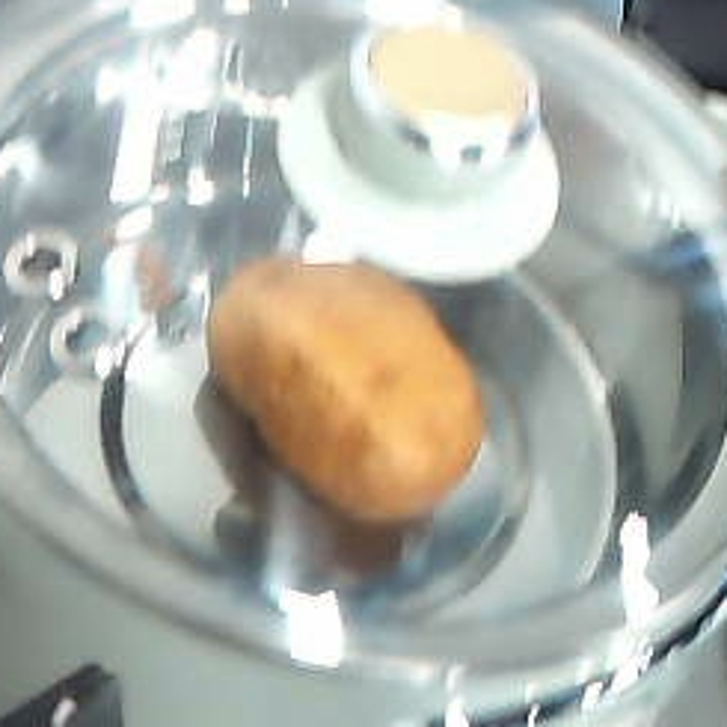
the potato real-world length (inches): 4
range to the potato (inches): 15
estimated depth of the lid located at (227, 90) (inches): 17
